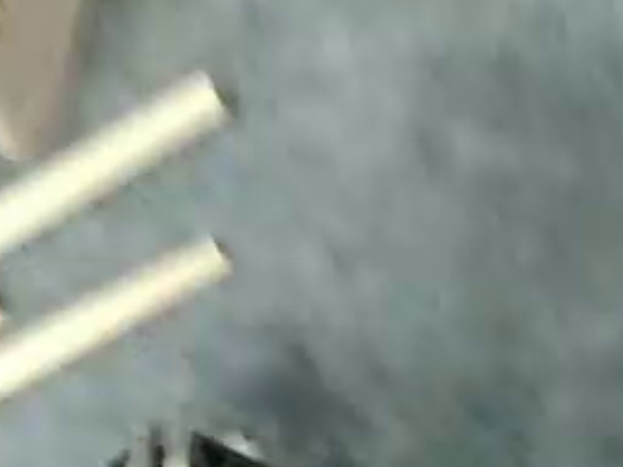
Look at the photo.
Question: Give the depth of the surface at column 573, row 441 relative to the camera. Use a full sentence.
Answer: The surface at column 573, row 441 lies at roughly 6.2 inches from the camera.

Question: Is the surface at column 58, row 273 less than 13 inches away from where the picture was taken? True or false?
Answer: True

Question: Checking: how far is the surface at column 520, row 314 from my camera right now? Use a full sentence.
Answer: The z-distance from the camera to the surface at column 520, row 314 is 6.4 inches.

